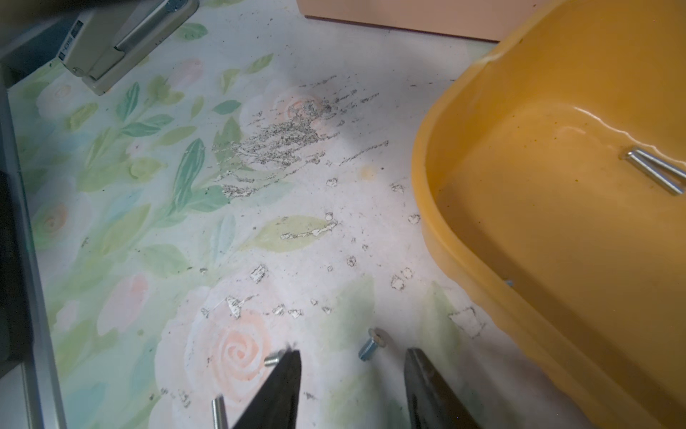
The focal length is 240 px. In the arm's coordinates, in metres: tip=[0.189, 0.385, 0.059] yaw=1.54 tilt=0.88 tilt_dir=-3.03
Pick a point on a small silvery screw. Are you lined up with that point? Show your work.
Small silvery screw: pixel (375, 341)
Going straight down, the gripper lands at: (360, 351)
Error right in the picture ≈ 0.009 m
Error up in the picture ≈ 0.005 m
Picture right, in the arm's axes = (cos(yaw), sin(yaw)) = (cos(1.54), sin(1.54)) = (0.031, 1.000)
Picture up, in the arm's axes = (-sin(yaw), cos(yaw)) = (-1.000, 0.031)
Move = error right * picture right + error up * picture up = 0.009 * (0.031, 1.000) + 0.005 * (-1.000, 0.031) = (-0.005, 0.009) m
New position = tip + move = (0.189, 0.385) + (-0.005, 0.009) = (0.184, 0.394) m
Distance to move = sqrt((-0.005)^2 + 0.009^2) = 0.010 m
Lined up (within 0.02 m)? 0.010 < 0.02, so yes
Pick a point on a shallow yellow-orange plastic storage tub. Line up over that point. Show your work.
Shallow yellow-orange plastic storage tub: pixel (541, 213)
Going straight down, the gripper lands at: (360, 351)
Error right in the picture ≈ 0.111 m
Error up in the picture ≈ 0.072 m
Picture right, in the arm's axes = (cos(yaw), sin(yaw)) = (cos(1.54), sin(1.54)) = (0.031, 1.000)
Picture up, in the arm's axes = (-sin(yaw), cos(yaw)) = (-1.000, 0.031)
Move = error right * picture right + error up * picture up = 0.111 * (0.031, 1.000) + 0.072 * (-1.000, 0.031) = (-0.069, 0.113) m
New position = tip + move = (0.189, 0.385) + (-0.069, 0.113) = (0.120, 0.498) m
Distance to move = sqrt((-0.069)^2 + 0.113^2) = 0.132 m
Lined up before the move (within 0.02 m)? 0.132 >= 0.02, so no
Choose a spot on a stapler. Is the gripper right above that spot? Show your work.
Stapler: pixel (115, 33)
Going straight down, the gripper lands at: (360, 351)
Error right in the picture ≈ -0.251 m
Error up in the picture ≈ 0.274 m
Picture right, in the arm's axes = (cos(yaw), sin(yaw)) = (cos(1.54), sin(1.54)) = (0.031, 1.000)
Picture up, in the arm's axes = (-sin(yaw), cos(yaw)) = (-1.000, 0.031)
Move = error right * picture right + error up * picture up = -0.251 * (0.031, 1.000) + 0.274 * (-1.000, 0.031) = (-0.282, -0.243) m
New position = tip + move = (0.189, 0.385) + (-0.282, -0.243) = (-0.093, 0.142) m
Distance to move = sqrt((-0.282)^2 + (-0.243)^2) = 0.372 m
Lined up (within 0.02 m)? 0.372 >= 0.02, so no
